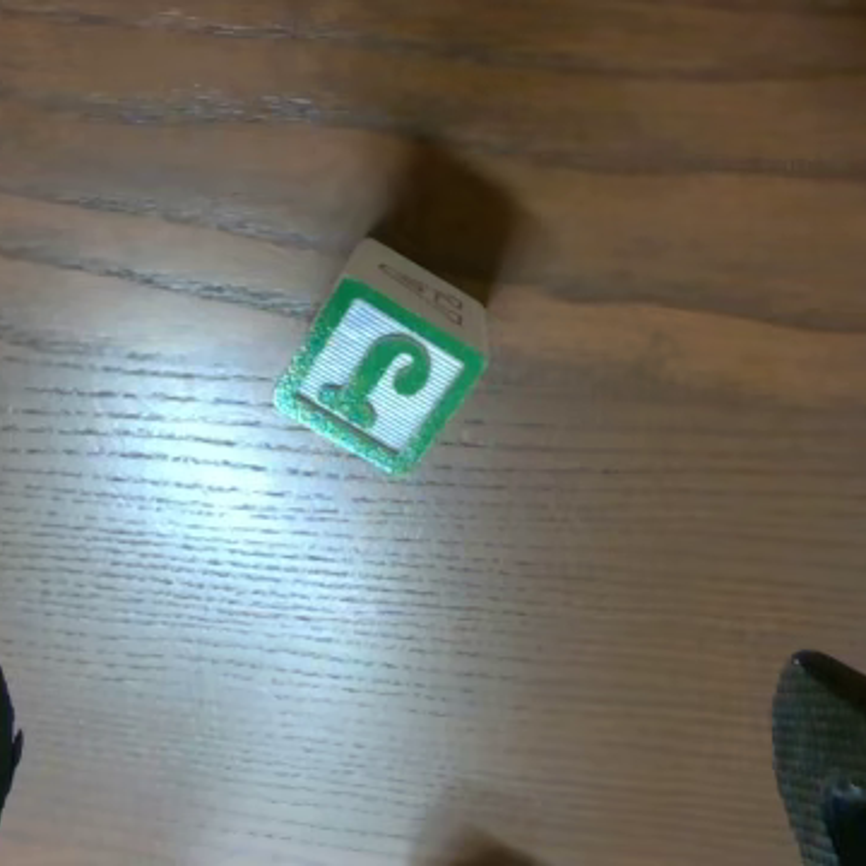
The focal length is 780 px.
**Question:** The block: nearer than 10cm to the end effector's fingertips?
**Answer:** yep

